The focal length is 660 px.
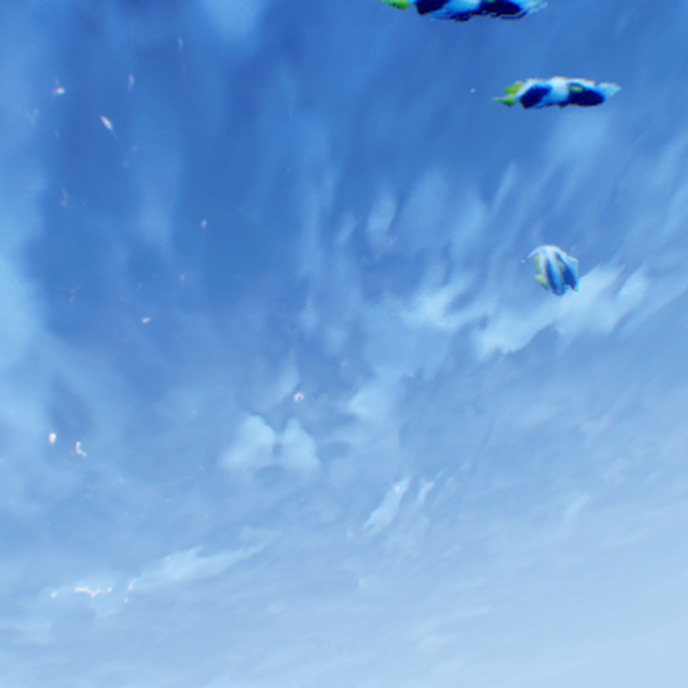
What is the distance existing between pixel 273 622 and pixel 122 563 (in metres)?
10.3

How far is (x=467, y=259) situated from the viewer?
13.3 meters

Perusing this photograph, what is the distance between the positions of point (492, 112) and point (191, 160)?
492 centimetres

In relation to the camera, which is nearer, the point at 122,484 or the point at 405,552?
the point at 122,484

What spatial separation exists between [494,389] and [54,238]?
38.9 feet

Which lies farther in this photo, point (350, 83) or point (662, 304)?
point (662, 304)

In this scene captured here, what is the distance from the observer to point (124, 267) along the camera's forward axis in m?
11.0

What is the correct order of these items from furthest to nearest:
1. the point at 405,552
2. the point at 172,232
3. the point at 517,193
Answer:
the point at 405,552
the point at 517,193
the point at 172,232

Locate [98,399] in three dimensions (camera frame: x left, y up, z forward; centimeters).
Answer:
(506, -109, 1360)

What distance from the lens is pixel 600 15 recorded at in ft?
31.9

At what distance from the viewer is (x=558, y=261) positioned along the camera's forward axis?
7263mm

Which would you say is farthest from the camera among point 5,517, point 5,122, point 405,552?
point 405,552

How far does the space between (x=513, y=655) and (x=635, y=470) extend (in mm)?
28830

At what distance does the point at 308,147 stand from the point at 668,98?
6.49 m

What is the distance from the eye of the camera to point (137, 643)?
84.0 ft

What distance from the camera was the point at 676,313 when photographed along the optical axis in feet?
57.0

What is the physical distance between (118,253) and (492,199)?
674cm

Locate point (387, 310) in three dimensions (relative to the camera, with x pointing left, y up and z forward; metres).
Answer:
(-0.90, 0.75, 13.94)

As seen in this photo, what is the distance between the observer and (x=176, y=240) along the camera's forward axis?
35.7ft

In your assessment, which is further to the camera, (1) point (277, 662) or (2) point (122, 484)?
(1) point (277, 662)

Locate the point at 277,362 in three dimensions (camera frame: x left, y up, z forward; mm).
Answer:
(1444, -345, 14296)

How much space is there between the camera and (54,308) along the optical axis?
37.1ft

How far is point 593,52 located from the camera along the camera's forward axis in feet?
33.5
